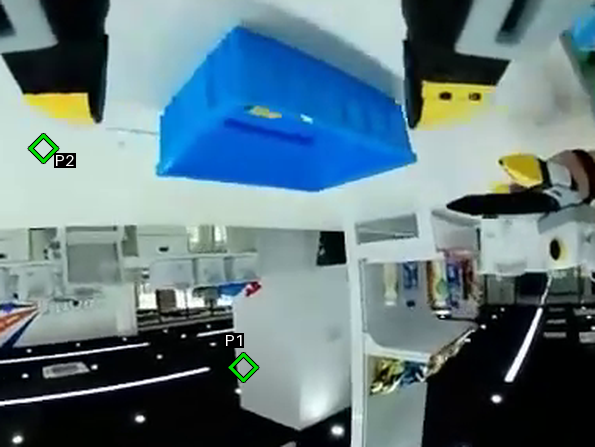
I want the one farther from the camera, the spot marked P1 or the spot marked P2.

spot marked P1

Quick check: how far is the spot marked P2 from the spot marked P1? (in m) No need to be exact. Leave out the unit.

3.7

